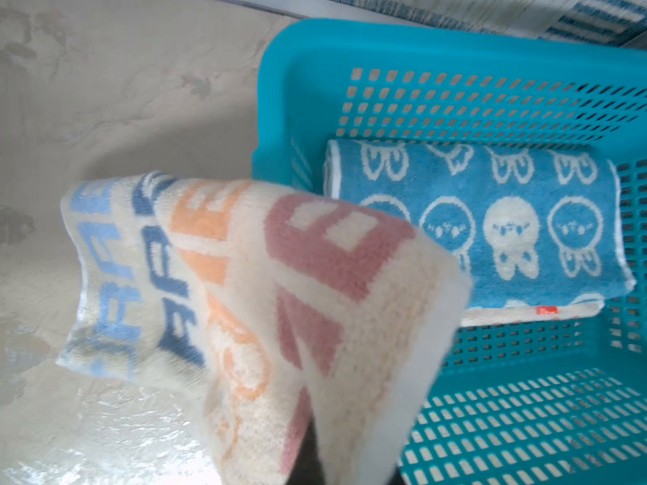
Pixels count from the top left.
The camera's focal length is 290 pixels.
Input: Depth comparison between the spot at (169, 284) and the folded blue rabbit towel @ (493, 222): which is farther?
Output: folded blue rabbit towel @ (493, 222)
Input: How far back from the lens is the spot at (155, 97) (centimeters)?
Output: 23.5
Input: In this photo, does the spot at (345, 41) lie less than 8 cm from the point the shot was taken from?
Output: No.
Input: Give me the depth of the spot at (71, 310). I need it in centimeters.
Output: 22.6
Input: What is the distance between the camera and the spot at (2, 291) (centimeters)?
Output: 22.1
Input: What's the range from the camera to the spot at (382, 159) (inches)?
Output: 8.4
